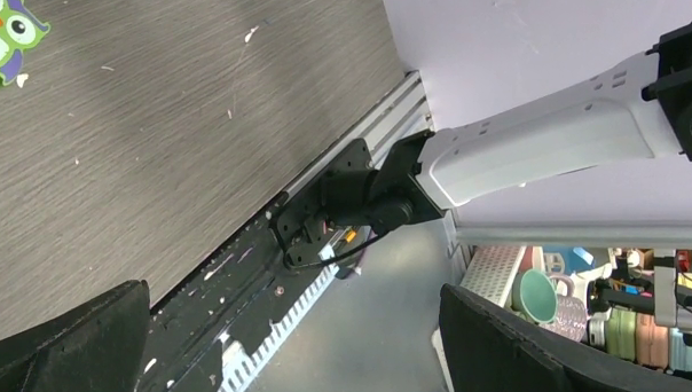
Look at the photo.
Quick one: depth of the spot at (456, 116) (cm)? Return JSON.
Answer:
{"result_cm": 80.2}
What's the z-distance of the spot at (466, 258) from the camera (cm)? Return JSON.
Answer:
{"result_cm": 92.3}
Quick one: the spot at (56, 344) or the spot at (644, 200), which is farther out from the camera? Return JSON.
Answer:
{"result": "spot at (644, 200)"}
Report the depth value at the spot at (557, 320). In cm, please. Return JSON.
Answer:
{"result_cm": 89.2}
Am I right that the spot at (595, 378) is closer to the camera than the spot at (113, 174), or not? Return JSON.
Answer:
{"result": true}
